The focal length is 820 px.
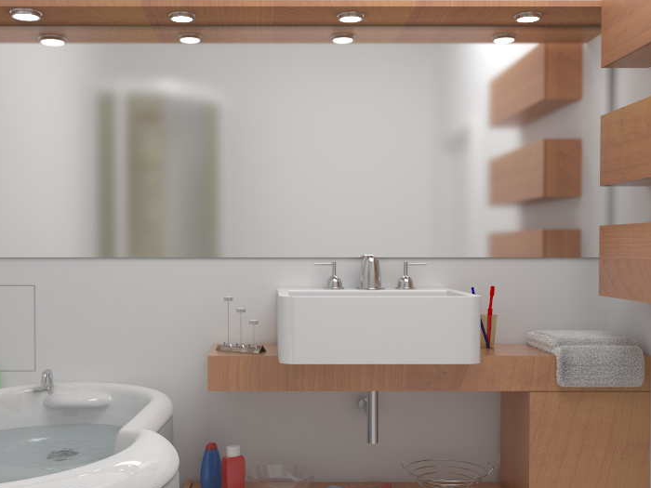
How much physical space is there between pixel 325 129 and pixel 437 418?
3.94 feet

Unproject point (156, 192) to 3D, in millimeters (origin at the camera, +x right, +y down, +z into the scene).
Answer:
(-648, -197, 3139)

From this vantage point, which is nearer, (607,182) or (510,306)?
(607,182)

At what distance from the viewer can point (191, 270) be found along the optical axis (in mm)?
3155

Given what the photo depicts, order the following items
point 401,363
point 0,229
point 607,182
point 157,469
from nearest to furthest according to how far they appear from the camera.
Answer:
1. point 157,469
2. point 401,363
3. point 607,182
4. point 0,229

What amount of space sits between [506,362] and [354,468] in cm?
76

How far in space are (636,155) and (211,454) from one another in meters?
1.78

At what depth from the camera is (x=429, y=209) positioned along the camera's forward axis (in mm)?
3211

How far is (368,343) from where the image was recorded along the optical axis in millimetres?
2651

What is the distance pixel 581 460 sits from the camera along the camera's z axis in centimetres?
289

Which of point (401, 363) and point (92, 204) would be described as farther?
point (92, 204)

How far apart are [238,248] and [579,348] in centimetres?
128

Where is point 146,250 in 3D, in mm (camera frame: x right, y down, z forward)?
(-689, 25, 3136)

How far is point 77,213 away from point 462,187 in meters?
1.48

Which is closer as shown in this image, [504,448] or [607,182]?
[607,182]

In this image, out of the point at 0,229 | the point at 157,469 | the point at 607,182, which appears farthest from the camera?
the point at 0,229

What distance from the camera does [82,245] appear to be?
3.12 metres

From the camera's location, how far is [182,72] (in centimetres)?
315

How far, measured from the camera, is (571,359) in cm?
286

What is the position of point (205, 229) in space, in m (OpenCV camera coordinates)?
(-0.46, -0.06, 3.15)

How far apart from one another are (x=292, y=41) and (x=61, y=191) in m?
1.06

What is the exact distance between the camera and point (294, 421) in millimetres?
3182

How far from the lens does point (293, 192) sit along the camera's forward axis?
3176 millimetres
